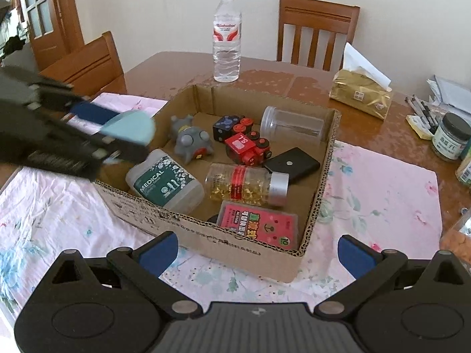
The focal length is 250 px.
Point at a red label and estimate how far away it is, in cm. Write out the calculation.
Pixel: (238, 175)
Endpoints: (235, 199), (240, 165)
Apparent size = √((240 − 235)² + (199 − 165)²) = 34 px
Actual size ≈ 3.8 cm
Distance = focal length × actual size ÷ apparent size = 250 × 3.8 ÷ 34 = 27.9 cm
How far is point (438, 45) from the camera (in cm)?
86.2
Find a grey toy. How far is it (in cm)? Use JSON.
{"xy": [193, 142], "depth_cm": 32.5}
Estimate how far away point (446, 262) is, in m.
0.070
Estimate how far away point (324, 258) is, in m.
0.268
